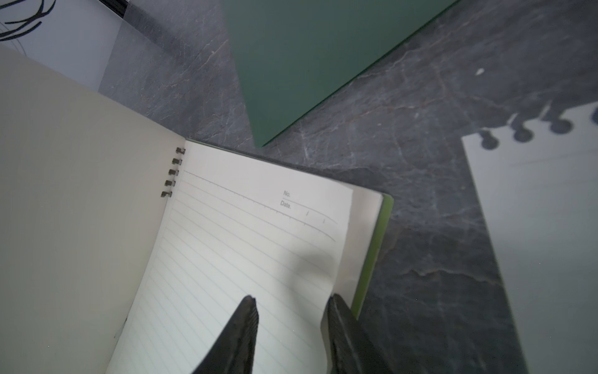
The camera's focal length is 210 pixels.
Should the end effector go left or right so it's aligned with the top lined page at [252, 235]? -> Hmm, left.
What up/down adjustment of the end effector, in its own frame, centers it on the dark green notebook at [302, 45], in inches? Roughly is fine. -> You'd move 4in up.
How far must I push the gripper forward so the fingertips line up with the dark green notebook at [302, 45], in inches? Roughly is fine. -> About 5in, forward only.
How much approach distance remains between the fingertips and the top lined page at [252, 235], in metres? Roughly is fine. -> 0.04m more.
